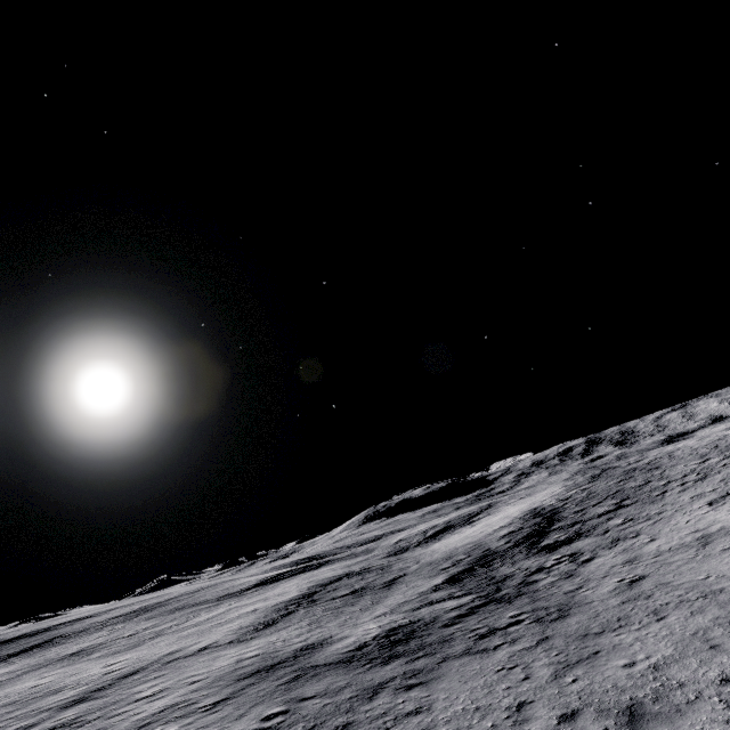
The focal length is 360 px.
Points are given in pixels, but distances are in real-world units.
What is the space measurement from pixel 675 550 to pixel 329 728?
15575 mm

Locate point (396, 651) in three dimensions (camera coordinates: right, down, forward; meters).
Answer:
(1.11, 10.12, 12.88)

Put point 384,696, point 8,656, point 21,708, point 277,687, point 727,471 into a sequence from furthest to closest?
1. point 8,656
2. point 727,471
3. point 21,708
4. point 277,687
5. point 384,696

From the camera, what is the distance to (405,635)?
14.4 m

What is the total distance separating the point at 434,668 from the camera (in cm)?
1077

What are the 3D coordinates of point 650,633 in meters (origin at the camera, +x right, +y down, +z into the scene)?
(7.48, 7.03, 9.55)

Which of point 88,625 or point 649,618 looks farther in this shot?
point 88,625

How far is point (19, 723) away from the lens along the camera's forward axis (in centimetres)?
1628

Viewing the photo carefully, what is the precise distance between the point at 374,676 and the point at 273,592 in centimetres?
2813

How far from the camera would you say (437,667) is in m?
10.8

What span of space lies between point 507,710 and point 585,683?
1.90 metres

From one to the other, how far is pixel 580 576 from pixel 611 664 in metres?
8.49

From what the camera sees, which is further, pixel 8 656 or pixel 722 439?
pixel 8 656

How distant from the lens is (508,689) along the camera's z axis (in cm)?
866

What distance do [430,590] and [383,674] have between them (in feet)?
34.2

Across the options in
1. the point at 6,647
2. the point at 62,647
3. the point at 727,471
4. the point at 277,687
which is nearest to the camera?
the point at 277,687

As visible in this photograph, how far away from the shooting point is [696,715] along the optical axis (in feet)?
20.9

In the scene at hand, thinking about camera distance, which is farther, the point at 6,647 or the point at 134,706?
the point at 6,647

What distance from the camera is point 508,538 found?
26938mm

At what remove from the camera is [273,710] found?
10578 millimetres

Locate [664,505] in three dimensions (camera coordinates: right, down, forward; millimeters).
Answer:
(18393, 8653, 22422)

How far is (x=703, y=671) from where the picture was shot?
7.48 metres

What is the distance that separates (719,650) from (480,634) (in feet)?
21.9
